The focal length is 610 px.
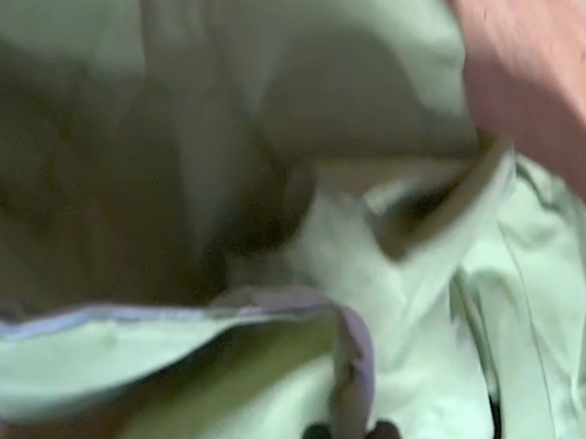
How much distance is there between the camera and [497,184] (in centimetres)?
23.8

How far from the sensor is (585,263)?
0.875 ft

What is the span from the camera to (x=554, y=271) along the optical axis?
0.269 m

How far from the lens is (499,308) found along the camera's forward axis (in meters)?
0.280

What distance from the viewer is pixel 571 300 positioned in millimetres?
274

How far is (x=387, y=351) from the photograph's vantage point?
0.239 metres
